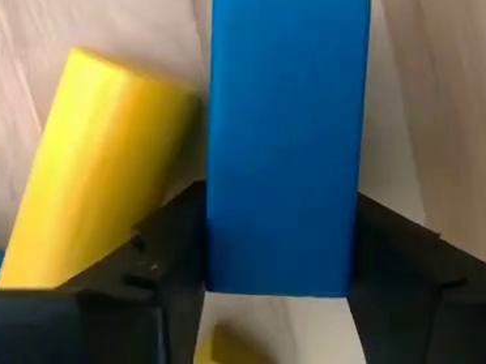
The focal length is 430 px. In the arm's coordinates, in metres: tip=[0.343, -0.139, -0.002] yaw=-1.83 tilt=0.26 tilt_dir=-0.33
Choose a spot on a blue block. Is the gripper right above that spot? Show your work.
Blue block: pixel (286, 136)
Where the gripper would land: (277, 206)
Offset right in the picture ~ 0.000 m
Offset up in the picture ~ 0.021 m
Picture right, in the arm's axes = (cos(yaw), sin(yaw)) = (cos(-1.83), sin(-1.83)) = (-0.256, -0.967)
Picture up, in the arm's axes = (-sin(yaw), cos(yaw)) = (0.967, -0.256)
Move = offset right * picture right + offset up * picture up = 0.000 * (-0.256, -0.967) + 0.021 * (0.967, -0.256) = (0.020, -0.005) m
Goal = tip + move = (0.343, -0.139) + (0.020, -0.005) = (0.363, -0.144) m
Distance to move = sqrt(0.020**2 + (-0.005)**2) = 0.021 m
Lined up (within 0.02 m)? 0.021 >= 0.02, so no
